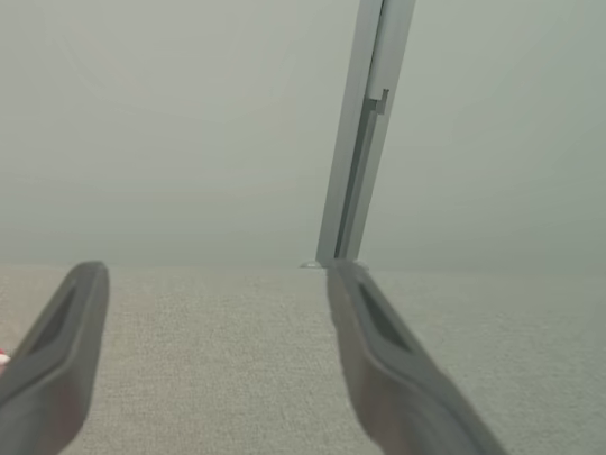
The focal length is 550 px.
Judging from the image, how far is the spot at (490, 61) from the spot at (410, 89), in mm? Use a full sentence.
The actual distance between the spot at (490, 61) and the spot at (410, 89) is close to 118 mm.
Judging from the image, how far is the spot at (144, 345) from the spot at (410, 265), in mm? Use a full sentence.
The actual distance between the spot at (144, 345) and the spot at (410, 265) is close to 622 mm.
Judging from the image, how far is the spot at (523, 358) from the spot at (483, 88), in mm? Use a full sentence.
The actual distance between the spot at (523, 358) and the spot at (483, 88) is close to 505 mm.
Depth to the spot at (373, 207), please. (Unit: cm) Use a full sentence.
Relative to the camera, the spot at (373, 207) sits at a depth of 87 cm.
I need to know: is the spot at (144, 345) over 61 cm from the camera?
no
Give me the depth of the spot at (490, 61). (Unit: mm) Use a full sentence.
The estimated depth of the spot at (490, 61) from the camera is 810 mm.
